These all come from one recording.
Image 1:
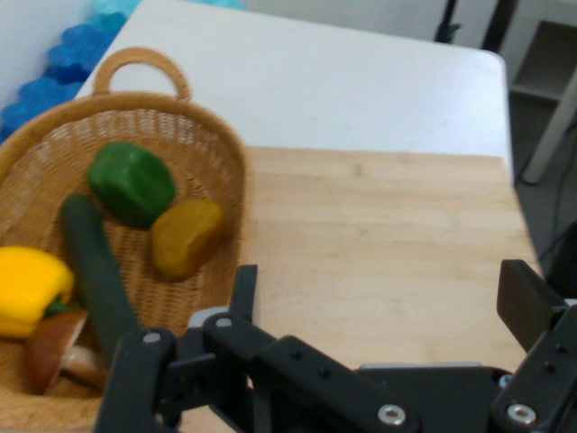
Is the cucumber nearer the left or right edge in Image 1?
left
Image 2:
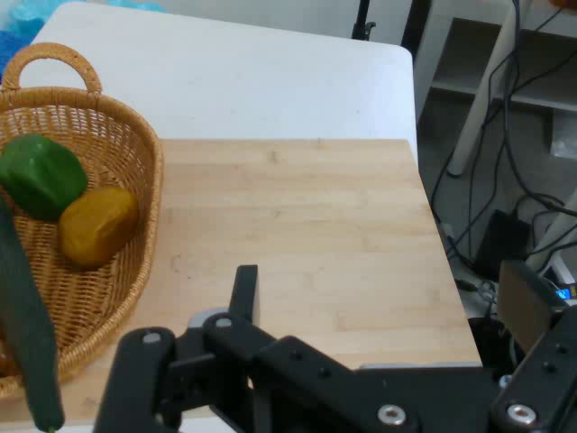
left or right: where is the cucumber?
left
